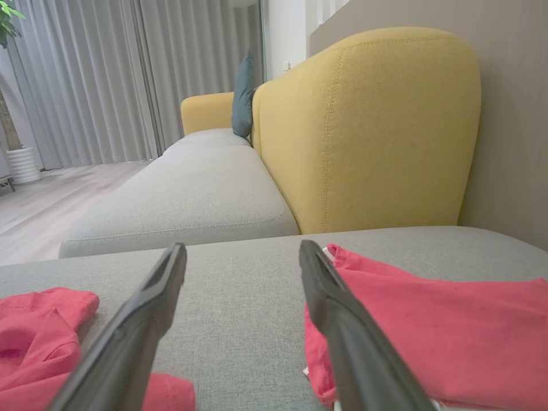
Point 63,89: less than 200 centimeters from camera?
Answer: no
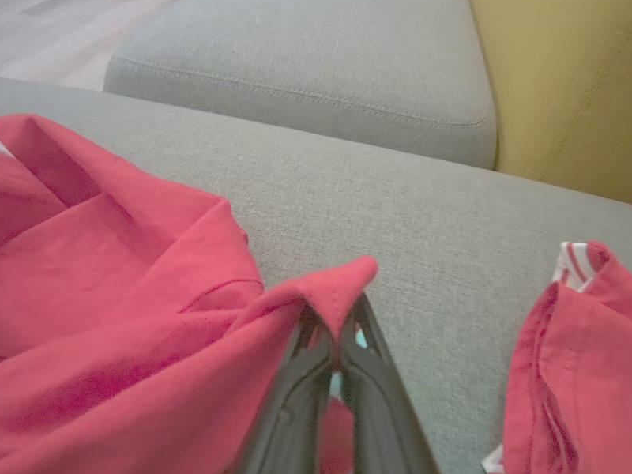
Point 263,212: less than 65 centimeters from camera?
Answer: yes
